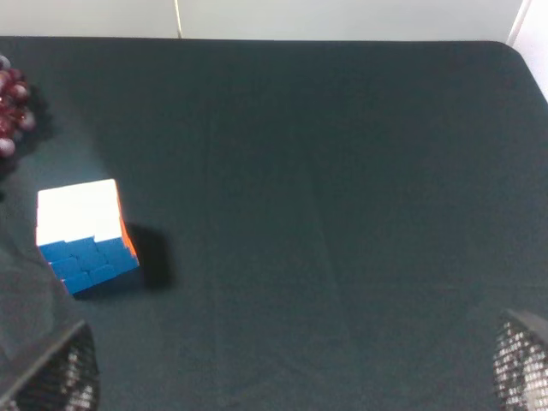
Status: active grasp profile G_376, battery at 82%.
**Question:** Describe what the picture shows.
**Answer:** A puzzle cube with white, blue and orange sides sits on a dark cloth-covered surface, with a bunch of reddish grapes at the left edge and parts of a gripper in the lower corners.

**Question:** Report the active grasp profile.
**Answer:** The active grasp profile is G_376.

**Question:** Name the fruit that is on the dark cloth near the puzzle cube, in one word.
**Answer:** Grapes

**Question:** How far does the camera sit from the cube seen at (83, 235)? Round it. Write numbers in words.
**Answer:** thirty-seven centimetres

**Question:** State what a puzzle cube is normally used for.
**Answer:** Solving as a twisting puzzle

